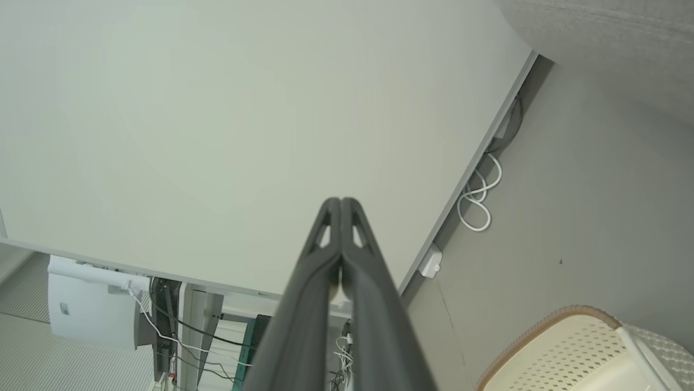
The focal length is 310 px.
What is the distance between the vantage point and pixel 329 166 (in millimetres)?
768

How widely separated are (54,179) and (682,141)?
1.238 m

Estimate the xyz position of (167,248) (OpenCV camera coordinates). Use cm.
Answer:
(-50.8, 14.9, 86.8)

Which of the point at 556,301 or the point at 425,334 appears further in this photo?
the point at 425,334

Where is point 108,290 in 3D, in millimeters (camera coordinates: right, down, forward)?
(-815, 325, 1031)

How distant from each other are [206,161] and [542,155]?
0.763 meters

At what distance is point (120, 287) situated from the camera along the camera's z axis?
1025mm

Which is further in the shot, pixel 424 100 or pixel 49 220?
pixel 49 220

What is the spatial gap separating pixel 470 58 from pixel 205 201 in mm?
713

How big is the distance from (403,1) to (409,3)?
0.044ft

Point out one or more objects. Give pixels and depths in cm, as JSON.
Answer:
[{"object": "basket", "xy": [581, 365], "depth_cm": 43.7}]

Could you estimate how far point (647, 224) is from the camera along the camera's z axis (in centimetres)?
44.2

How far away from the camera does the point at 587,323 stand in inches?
14.78

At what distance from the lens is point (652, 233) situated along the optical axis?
17.04 inches

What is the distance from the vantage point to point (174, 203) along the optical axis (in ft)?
2.600

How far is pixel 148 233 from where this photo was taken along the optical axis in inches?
32.94

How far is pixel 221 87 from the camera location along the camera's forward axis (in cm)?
65.0

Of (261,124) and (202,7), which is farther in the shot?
(261,124)
